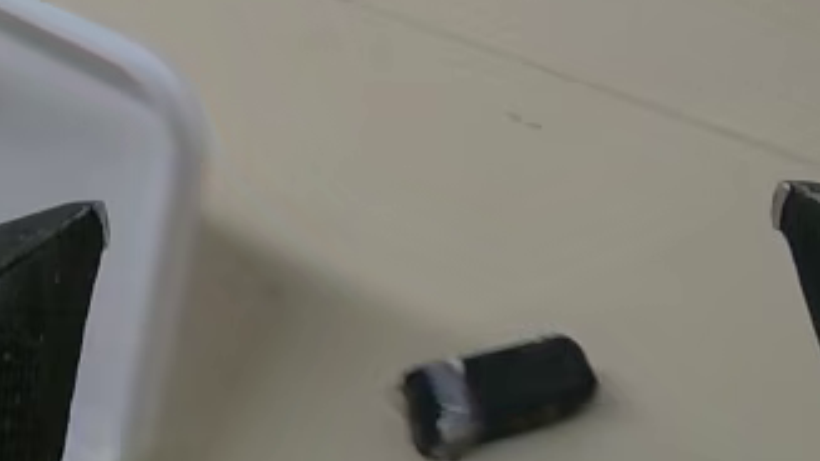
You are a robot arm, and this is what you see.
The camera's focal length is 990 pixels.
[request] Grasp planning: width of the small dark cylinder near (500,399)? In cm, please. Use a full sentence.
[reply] Measured across, the small dark cylinder near (500,399) comes to 1.8 cm.
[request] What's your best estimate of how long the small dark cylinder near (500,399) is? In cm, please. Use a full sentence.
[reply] The physical length of the small dark cylinder near (500,399) comes to roughly 4.2 cm.
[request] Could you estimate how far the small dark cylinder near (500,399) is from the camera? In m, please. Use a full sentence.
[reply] Looking through the camera, the small dark cylinder near (500,399) is about 0.206 m away.
